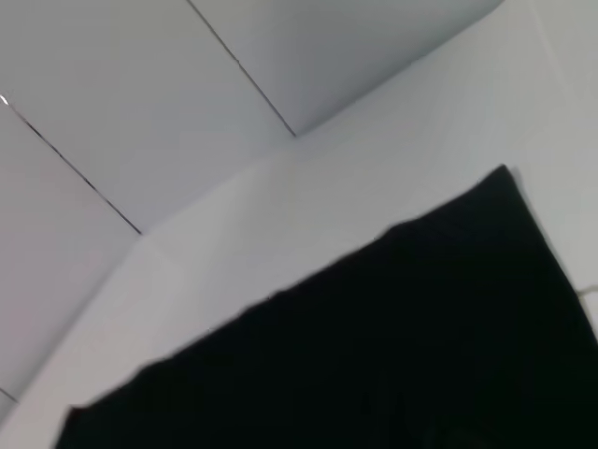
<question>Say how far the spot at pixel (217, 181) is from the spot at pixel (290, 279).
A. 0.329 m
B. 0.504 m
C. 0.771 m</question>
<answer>B. 0.504 m</answer>
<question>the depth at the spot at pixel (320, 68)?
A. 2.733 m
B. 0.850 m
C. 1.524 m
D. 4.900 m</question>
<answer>B. 0.850 m</answer>
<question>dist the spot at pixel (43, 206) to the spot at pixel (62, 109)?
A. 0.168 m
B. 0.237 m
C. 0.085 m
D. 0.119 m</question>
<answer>A. 0.168 m</answer>
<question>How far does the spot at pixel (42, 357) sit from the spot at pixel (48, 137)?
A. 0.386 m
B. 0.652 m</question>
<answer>A. 0.386 m</answer>
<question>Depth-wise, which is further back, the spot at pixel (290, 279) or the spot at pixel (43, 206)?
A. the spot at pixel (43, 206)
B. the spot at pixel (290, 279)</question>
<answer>A. the spot at pixel (43, 206)</answer>
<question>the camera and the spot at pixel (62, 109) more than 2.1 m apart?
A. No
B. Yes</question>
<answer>A. No</answer>
